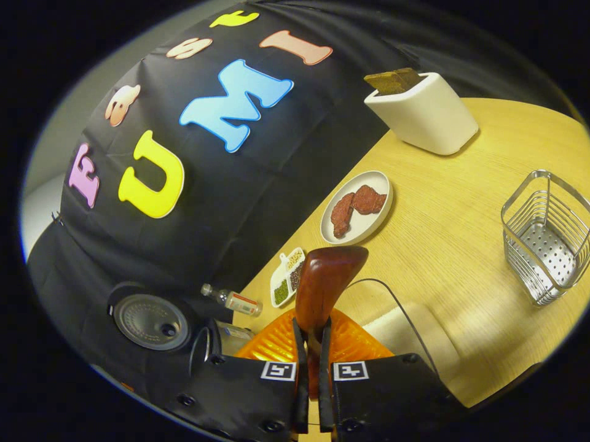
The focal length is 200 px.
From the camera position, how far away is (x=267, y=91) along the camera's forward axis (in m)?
0.535

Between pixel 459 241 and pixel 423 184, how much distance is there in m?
0.165

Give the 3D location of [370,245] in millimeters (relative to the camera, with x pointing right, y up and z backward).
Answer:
(143, -52, -350)

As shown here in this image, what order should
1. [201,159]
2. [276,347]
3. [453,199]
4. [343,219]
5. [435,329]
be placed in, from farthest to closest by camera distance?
[201,159], [343,219], [453,199], [435,329], [276,347]

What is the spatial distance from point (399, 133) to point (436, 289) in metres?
0.389

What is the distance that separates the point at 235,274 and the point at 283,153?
23.18 inches

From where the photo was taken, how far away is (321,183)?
2.293 feet

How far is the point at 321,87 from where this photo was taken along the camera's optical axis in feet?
1.779

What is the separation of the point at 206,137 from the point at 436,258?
0.735 metres

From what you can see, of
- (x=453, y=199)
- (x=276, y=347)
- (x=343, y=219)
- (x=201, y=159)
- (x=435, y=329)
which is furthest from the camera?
(x=201, y=159)

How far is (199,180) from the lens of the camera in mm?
635

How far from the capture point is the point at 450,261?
19.5cm

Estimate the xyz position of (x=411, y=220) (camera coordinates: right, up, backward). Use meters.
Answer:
(0.201, 0.003, -0.299)

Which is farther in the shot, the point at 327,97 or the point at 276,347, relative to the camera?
the point at 327,97

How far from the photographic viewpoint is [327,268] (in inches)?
3.33

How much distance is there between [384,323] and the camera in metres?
0.219

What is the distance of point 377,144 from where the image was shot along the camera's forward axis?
22.15 inches

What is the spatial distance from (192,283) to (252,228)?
426mm

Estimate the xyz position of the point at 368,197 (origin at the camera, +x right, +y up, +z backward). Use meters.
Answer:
(0.163, 0.061, -0.416)

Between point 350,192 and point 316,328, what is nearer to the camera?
point 316,328

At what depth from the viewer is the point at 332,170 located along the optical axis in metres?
0.682

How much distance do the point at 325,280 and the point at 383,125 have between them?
2.557 feet

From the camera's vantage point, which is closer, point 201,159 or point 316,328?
point 316,328
